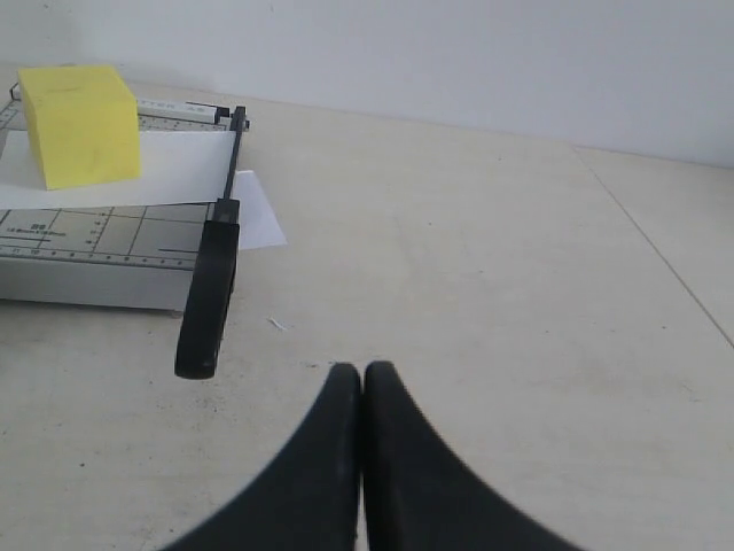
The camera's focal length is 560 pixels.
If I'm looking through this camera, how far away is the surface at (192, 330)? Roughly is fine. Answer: Its depth is about 26 cm.
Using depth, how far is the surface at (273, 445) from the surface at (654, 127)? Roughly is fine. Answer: They're about 64 cm apart.
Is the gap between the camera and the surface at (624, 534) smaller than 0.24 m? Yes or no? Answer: No.
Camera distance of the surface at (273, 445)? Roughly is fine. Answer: It's roughly 30 cm from the lens.
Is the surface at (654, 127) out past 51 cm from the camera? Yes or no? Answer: Yes.
